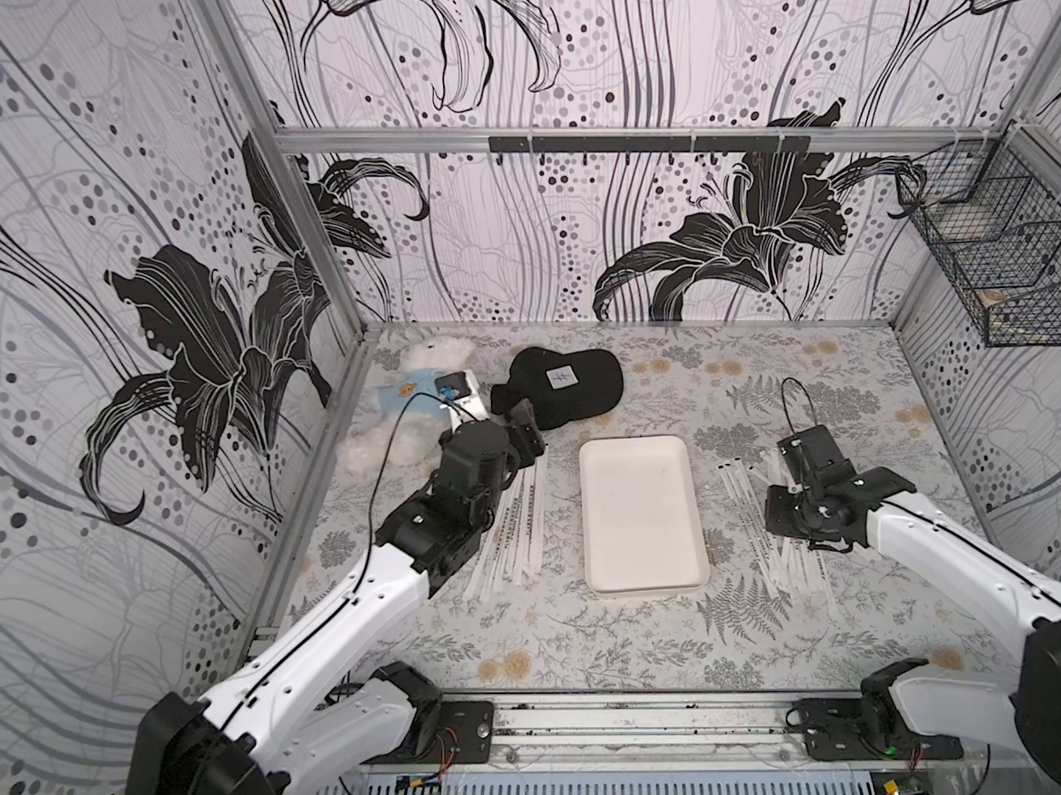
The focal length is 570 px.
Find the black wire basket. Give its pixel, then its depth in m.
(1017, 243), 0.906 m
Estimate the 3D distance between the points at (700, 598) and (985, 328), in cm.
55.1
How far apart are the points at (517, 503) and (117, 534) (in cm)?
52.1
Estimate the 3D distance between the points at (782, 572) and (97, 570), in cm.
88.0
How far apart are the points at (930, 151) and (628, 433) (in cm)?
70.2
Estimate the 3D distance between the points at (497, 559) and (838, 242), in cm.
87.2
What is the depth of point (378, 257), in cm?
113.9
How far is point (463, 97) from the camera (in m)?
0.904
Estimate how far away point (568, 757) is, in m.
0.741
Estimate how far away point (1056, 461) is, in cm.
85.9
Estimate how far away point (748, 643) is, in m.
0.830
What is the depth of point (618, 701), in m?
0.784
